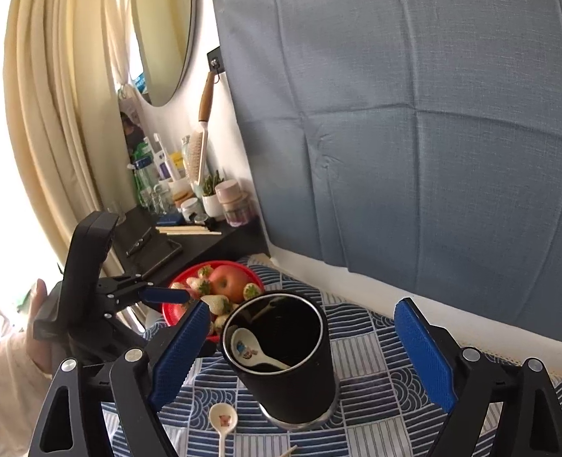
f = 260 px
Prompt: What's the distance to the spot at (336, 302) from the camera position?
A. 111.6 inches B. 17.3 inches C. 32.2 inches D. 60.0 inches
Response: B

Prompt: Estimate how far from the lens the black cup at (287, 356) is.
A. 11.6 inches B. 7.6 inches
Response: A

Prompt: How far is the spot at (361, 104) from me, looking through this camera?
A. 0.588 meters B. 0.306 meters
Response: B

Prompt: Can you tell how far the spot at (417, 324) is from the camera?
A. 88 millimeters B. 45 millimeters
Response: A

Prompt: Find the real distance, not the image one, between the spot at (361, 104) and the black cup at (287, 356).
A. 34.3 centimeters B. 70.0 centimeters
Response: A

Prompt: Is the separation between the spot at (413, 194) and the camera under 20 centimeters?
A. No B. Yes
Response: A

